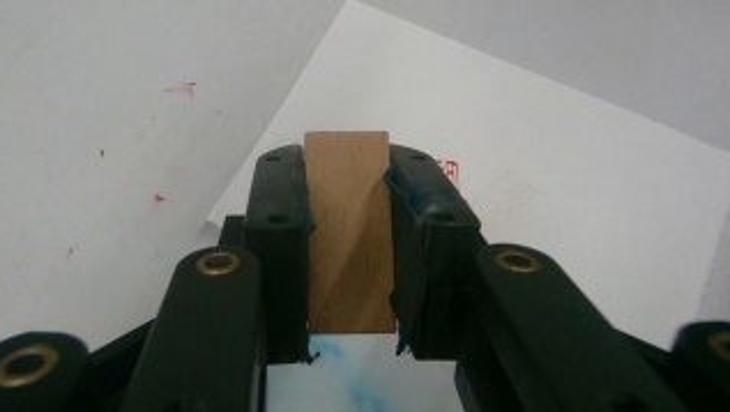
The camera sees the point at (427, 201) at a depth of 0.09 metres.
Of the pair the small upright wooden block at pixel (351, 222) and the point at (381, 127), the one farther out is the point at (381, 127).
The distance from the camera to the point at (466, 224) is 0.08 metres.
Seen from the camera, the point at (21, 150) lies at a depth of 0.17 metres.
The point at (183, 10) appears at a camera distance of 0.19 metres.
By my estimate, the point at (484, 70) is 0.19 metres from the camera.
Measured from the camera, the point at (169, 291) is 0.07 metres away.
